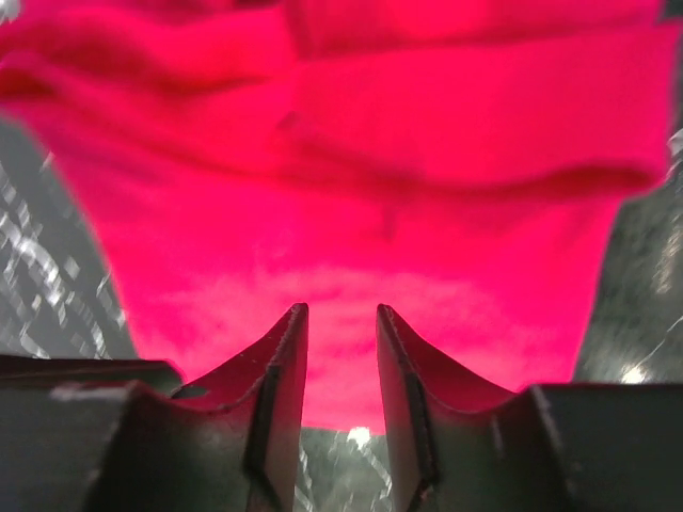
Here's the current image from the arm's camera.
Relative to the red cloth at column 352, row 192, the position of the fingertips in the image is lower.
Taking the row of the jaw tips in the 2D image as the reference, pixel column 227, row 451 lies below it.
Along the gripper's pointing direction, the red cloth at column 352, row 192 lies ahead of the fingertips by 0.042 m.
